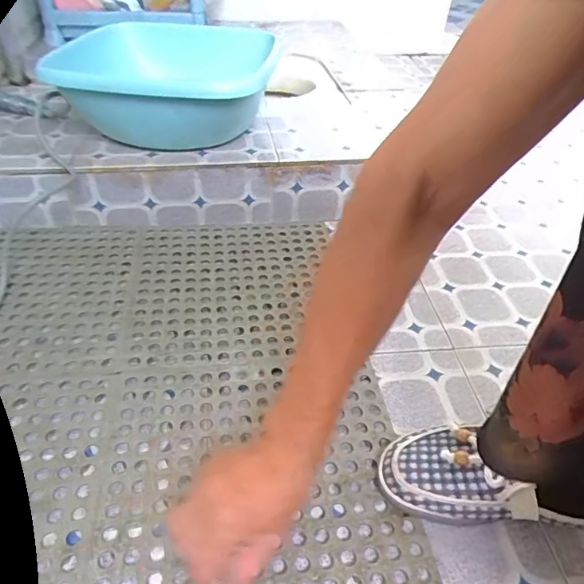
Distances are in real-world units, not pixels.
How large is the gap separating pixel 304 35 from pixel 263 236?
0.796 m

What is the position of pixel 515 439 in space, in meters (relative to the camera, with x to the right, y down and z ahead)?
(0.134, 0.089, 0.286)

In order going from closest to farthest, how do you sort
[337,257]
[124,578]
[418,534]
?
[337,257]
[124,578]
[418,534]

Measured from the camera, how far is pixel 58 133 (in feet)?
2.627

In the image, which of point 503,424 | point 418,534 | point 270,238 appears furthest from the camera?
point 270,238

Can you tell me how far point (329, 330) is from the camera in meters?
0.343

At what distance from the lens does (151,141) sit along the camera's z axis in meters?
0.755

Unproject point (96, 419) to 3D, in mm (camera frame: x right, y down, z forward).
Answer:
(-200, 130, 487)

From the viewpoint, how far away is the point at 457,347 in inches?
23.52

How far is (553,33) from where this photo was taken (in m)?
0.204

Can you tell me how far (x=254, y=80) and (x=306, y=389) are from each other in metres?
0.474

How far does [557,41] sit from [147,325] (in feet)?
1.684

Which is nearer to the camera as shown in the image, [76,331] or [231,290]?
[76,331]

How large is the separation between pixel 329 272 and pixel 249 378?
249 mm

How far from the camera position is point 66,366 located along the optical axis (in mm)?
535

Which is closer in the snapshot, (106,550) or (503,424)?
(503,424)

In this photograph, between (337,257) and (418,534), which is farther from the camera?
(418,534)

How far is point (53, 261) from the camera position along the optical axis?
0.684 m

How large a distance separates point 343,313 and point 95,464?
29.2 cm

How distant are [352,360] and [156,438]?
0.239m

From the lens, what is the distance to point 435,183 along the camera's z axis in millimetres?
297

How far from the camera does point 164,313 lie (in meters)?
0.617

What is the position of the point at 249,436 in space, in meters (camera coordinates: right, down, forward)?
(-0.043, 0.146, 0.481)
